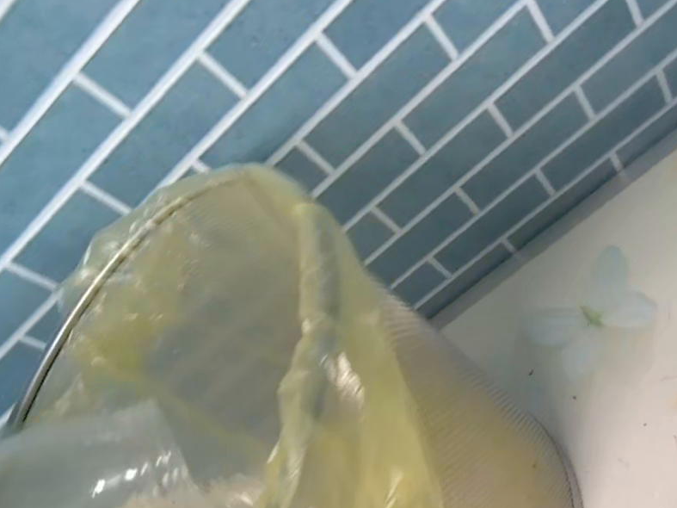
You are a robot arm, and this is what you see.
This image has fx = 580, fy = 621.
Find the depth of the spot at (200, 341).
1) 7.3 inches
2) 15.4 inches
2
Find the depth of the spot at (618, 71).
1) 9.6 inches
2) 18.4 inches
2
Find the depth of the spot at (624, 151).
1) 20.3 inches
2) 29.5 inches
1
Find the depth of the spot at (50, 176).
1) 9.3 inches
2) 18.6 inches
2
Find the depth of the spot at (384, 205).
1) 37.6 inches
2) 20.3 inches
2
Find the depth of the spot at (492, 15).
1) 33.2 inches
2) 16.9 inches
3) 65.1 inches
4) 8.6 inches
2
